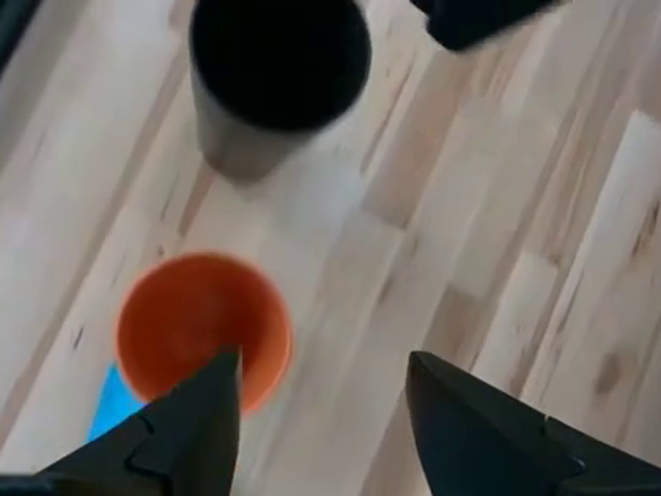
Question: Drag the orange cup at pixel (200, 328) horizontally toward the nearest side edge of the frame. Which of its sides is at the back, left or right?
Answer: right

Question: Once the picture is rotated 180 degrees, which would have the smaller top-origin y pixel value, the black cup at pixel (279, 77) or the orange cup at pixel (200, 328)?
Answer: the orange cup

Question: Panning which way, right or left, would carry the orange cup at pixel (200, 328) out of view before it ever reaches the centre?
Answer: right

